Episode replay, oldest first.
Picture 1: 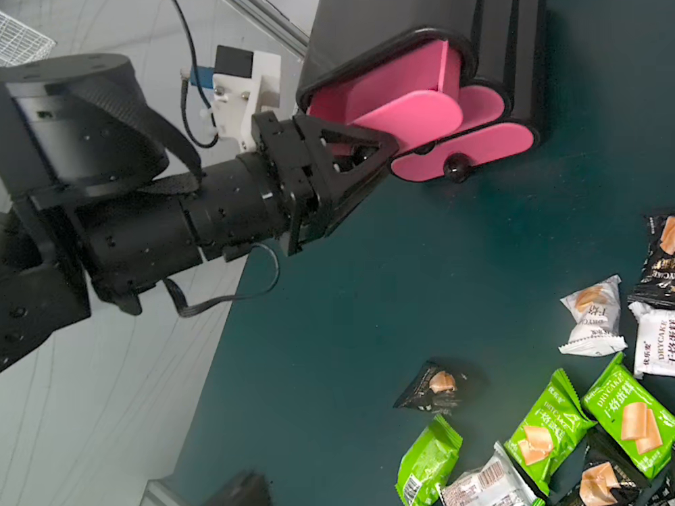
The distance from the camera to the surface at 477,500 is 36 cm.
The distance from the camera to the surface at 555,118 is 44 cm.
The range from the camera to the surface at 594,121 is 40 cm.
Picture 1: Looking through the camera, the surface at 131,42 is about 77 cm away.
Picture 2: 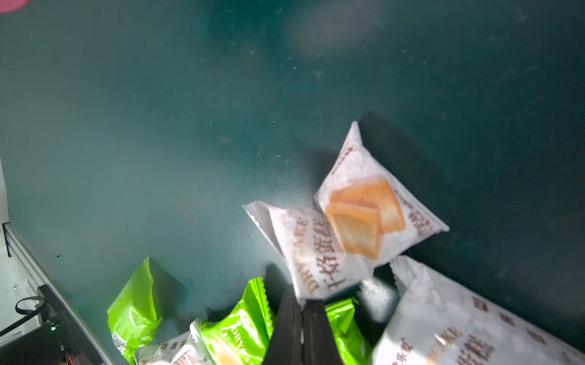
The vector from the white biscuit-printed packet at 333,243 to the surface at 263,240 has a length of 6 cm.
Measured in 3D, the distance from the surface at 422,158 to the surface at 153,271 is 23 cm.
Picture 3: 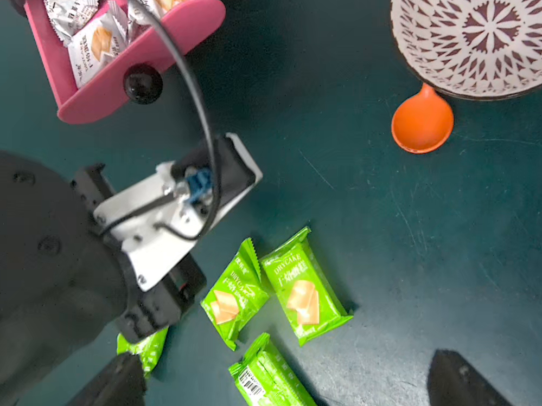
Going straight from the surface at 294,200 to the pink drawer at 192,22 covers 16 cm.
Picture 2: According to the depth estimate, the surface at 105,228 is 24 cm from the camera.
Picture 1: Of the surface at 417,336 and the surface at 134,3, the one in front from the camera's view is the surface at 417,336.
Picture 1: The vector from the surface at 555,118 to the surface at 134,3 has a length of 63 cm.
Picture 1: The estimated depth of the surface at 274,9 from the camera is 82 cm.
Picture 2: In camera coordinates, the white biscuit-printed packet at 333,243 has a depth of 9 cm.
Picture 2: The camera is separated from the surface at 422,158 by 9 cm.
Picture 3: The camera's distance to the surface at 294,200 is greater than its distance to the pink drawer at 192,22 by 5 cm.
